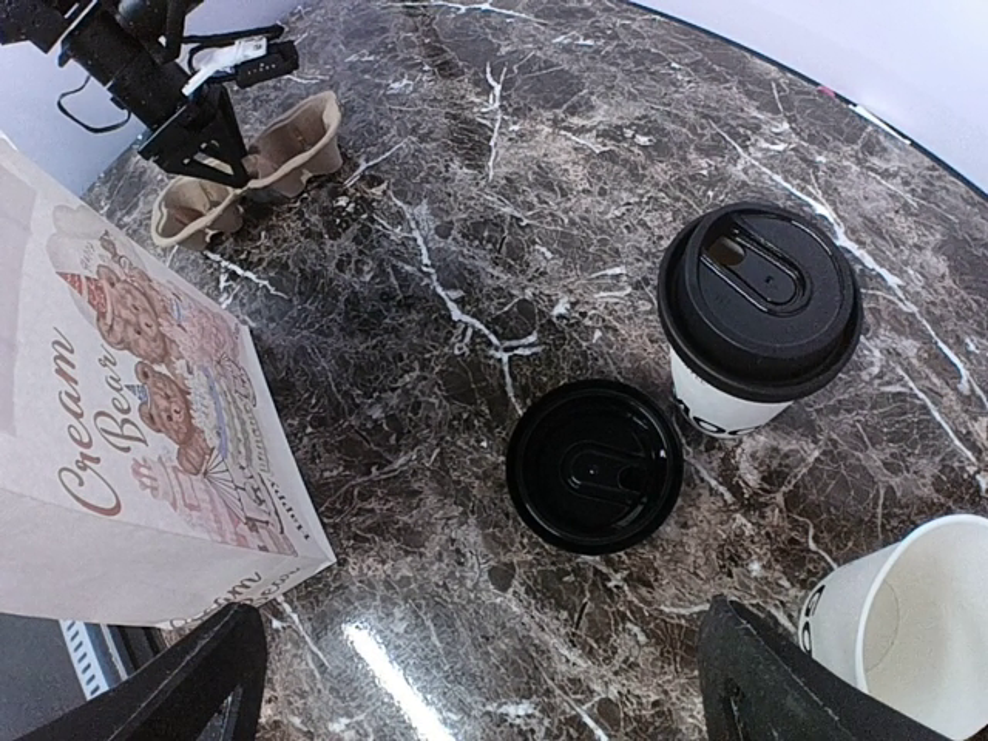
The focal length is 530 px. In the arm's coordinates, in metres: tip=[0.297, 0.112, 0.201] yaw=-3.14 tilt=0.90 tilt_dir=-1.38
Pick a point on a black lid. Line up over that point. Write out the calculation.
Black lid: pixel (595, 456)
Going straight down, the gripper lands at: (565, 611)
Gap right in the image ≈ 0.021 m
Gap up in the image ≈ 0.082 m
Image right, in the arm's axes = (cos(yaw), sin(yaw)) = (cos(-3.14), sin(-3.14)) = (-1.000, -0.002)
Image up, in the arm's axes = (-sin(yaw), cos(yaw)) = (0.002, -1.000)
Move = gap right × image right + gap up × image up = 0.021 × (-1.000, -0.002) + 0.082 × (0.002, -1.000) = (-0.021, -0.082) m
New position = tip + move = (0.297, 0.112) + (-0.021, -0.082) = (0.276, 0.030) m
Distance to move = √((-0.021)² + (-0.082)²) = 0.085 m
Lined up already (within 0.02 m)? 0.085 ≥ 0.02, so no
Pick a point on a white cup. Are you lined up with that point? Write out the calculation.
White cup: pixel (897, 621)
Going straight down, the gripper lands at: (565, 611)
Gap right in the image ≈ 0.189 m
Gap up in the image ≈ -0.031 m
Image right, in the arm's axes = (cos(yaw), sin(yaw)) = (cos(-3.14), sin(-3.14)) = (-1.000, -0.002)
Image up, in the arm's axes = (-sin(yaw), cos(yaw)) = (0.002, -1.000)
Move = gap right × image right + gap up × image up = 0.189 × (-1.000, -0.002) + (-0.031) × (0.002, -1.000) = (-0.189, 0.031) m
New position = tip + move = (0.297, 0.112) + (-0.189, 0.031) = (0.108, 0.143) m
Distance to move = √((-0.189)² + 0.031²) = 0.192 m
Lined up (within 0.02 m)? 0.192 ≥ 0.02, so no
